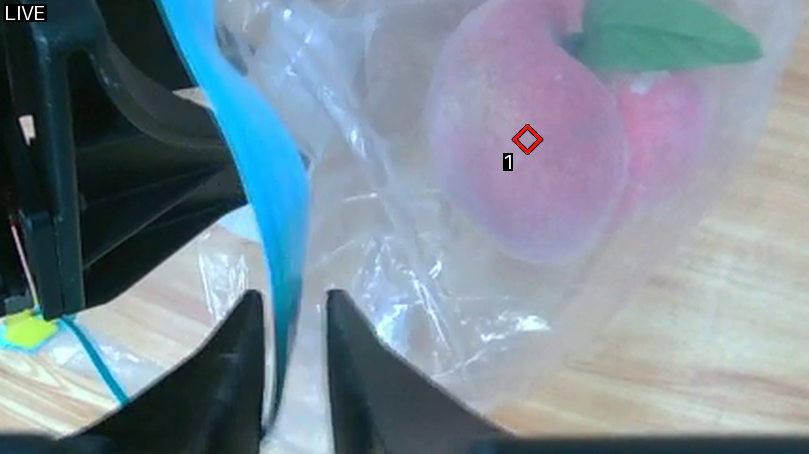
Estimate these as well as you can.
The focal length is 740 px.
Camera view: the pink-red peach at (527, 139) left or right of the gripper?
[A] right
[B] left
A
